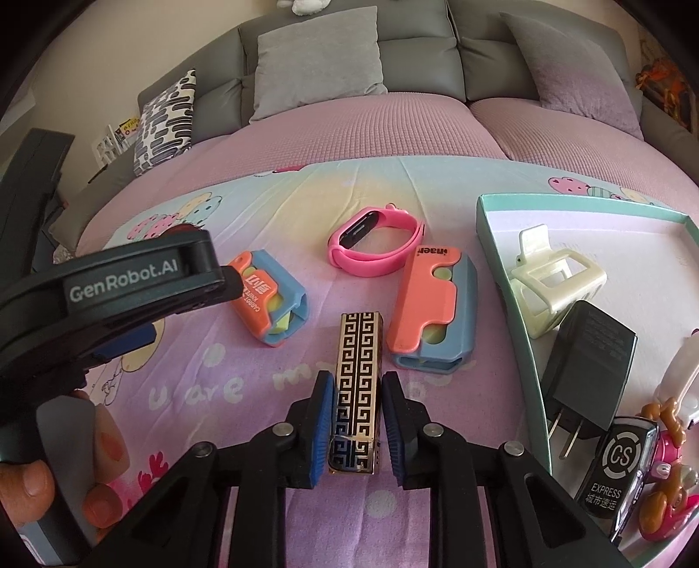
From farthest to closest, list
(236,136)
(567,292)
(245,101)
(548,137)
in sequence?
1. (245,101)
2. (236,136)
3. (548,137)
4. (567,292)

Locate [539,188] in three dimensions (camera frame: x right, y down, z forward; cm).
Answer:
(17.5, -11.4, 19.1)

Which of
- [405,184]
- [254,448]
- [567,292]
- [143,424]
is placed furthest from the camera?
[405,184]

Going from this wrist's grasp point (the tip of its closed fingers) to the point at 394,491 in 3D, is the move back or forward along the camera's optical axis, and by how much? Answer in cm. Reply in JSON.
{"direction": "back", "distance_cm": 3.3}

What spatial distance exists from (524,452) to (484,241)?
0.127 meters

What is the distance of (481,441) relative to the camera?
10.1 cm

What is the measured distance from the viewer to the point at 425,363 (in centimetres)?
12.2

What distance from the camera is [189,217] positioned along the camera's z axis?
0.939ft

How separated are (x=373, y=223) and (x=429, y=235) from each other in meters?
0.041

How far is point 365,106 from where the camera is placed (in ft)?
1.478

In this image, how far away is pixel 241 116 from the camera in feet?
2.504

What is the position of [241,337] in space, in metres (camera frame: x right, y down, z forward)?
(-0.073, 0.019, 0.163)

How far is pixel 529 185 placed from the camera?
197 millimetres

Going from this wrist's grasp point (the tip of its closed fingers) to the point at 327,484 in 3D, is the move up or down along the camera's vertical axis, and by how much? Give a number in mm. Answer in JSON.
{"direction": "down", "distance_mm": 45}

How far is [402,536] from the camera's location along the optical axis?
0.083 metres

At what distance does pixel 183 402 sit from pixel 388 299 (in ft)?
0.486

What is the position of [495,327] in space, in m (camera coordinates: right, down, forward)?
(0.076, 0.010, 0.131)

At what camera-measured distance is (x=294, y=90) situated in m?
0.540

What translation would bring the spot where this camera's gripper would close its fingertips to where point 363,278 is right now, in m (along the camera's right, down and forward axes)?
(0.005, -0.056, 0.042)

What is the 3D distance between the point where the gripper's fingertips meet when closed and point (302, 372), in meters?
0.032

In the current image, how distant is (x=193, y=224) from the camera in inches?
10.57

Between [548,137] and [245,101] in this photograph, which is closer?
[548,137]

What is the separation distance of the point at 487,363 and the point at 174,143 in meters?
1.140

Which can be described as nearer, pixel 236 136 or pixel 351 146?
pixel 351 146

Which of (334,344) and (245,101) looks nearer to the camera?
(334,344)

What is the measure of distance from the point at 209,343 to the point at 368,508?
142 millimetres

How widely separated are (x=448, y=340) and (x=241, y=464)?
9.7cm
